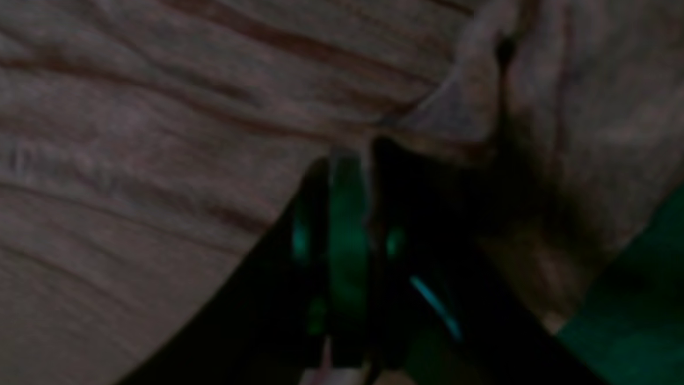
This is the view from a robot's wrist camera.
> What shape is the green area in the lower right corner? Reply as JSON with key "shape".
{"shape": "roughly triangular"}
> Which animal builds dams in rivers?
The beaver
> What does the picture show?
A dark, blurry close-up shows a gripper over wrinkled brownish-grey fabric, with a green area at the lower right.
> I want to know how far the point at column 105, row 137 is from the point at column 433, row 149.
120mm.
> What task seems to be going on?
Handling cloth
